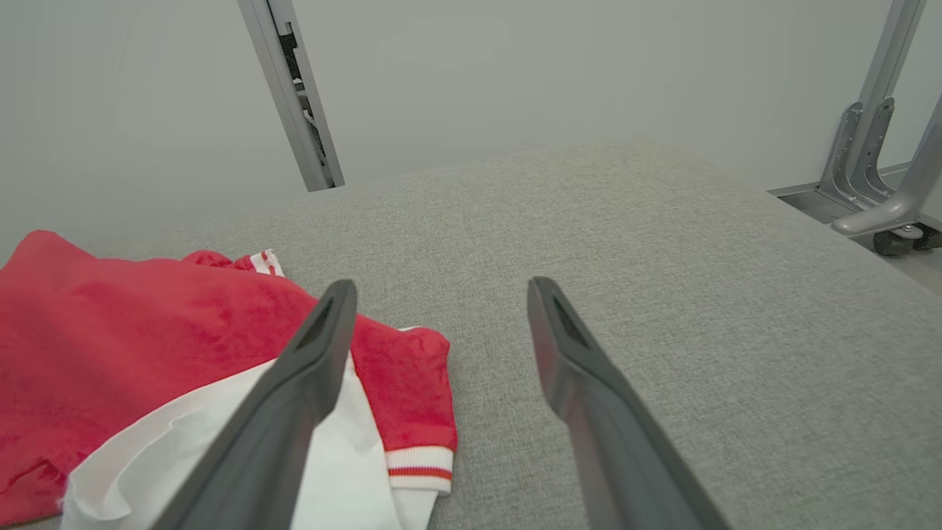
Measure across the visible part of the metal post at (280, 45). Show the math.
Real size ≈ 6.9 cm
Edge pixels: (256, 52), (302, 39)
Size in pixels = √((302 − 256)² + (52 − 39)²) = 48 px
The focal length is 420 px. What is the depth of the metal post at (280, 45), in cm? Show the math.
Depth = focal length × real size / size in pixels = 420 × 6.9 / 48 = 60.4 cm
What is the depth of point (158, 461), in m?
0.159
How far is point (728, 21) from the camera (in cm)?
67.1
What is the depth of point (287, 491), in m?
0.065
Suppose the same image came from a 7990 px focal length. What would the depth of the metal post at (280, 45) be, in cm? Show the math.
Depth = focal length × real size / size in pixels = 7990 × 6.9 / 48 = 1148.6 cm
